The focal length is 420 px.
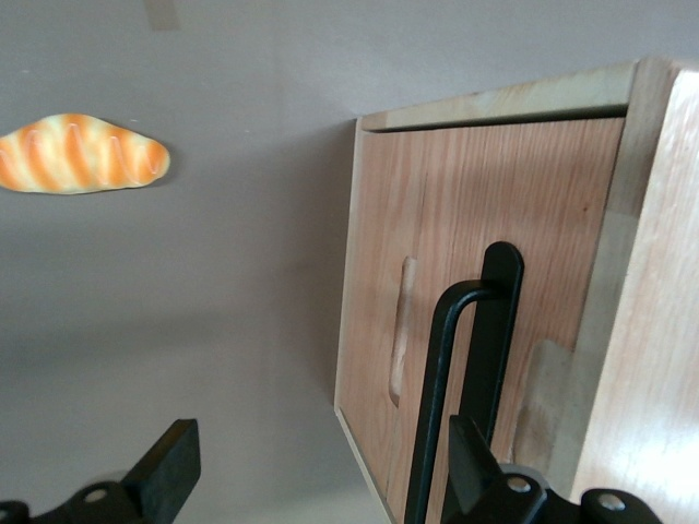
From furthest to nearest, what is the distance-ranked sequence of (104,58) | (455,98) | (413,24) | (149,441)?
(149,441) → (413,24) → (104,58) → (455,98)

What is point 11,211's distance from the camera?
0.358 meters

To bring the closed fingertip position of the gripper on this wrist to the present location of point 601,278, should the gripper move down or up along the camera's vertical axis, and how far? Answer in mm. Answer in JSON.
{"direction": "up", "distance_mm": 49}

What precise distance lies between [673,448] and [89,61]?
1.526 feet

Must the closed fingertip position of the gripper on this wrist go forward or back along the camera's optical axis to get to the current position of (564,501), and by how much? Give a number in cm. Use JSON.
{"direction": "back", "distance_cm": 5.9}

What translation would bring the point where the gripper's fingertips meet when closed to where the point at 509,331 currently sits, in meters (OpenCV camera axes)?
(0.088, -0.022, 0.042)

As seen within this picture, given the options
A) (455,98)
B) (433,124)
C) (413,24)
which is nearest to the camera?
(455,98)

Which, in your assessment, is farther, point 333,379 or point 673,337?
point 333,379

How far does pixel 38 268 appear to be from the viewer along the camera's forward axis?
375 millimetres

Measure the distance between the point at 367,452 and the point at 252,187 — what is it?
278 millimetres

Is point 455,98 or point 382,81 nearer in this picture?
point 455,98

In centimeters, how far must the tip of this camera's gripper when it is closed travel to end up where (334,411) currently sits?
36.9

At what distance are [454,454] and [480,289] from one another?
9.1cm

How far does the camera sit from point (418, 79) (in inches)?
17.23

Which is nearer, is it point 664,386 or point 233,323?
point 664,386

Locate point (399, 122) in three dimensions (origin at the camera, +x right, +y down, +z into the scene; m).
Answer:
(0.036, -0.114, 0.330)

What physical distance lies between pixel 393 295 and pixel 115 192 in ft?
0.868

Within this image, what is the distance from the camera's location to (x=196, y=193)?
400 millimetres

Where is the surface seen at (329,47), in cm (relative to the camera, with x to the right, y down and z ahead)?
(-2.3, -21.1, 40.3)

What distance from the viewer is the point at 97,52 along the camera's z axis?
1.143 ft

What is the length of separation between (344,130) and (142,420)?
1.204 ft

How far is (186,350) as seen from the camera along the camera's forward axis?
0.435 m

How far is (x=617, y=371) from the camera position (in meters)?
0.157

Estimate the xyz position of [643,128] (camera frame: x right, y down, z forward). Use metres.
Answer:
(0.096, -0.046, 0.139)

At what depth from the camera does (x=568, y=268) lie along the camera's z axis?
6.76 inches

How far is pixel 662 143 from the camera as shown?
0.134 m

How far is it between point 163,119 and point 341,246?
208mm
